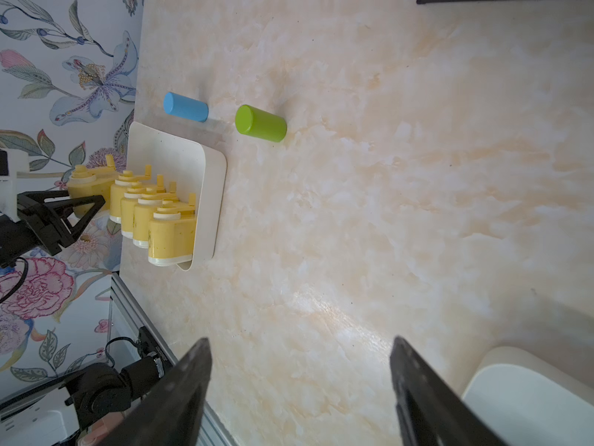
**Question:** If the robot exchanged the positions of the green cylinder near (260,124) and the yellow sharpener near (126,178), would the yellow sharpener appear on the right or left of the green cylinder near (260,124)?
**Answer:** Right.

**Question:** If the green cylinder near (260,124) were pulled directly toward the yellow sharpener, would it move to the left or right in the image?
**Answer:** Left.

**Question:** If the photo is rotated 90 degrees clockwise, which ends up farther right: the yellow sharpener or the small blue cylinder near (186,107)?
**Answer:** The small blue cylinder.

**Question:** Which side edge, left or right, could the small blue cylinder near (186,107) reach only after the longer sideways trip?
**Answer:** Right.

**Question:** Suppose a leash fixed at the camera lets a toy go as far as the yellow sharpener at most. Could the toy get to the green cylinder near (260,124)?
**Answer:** Yes.

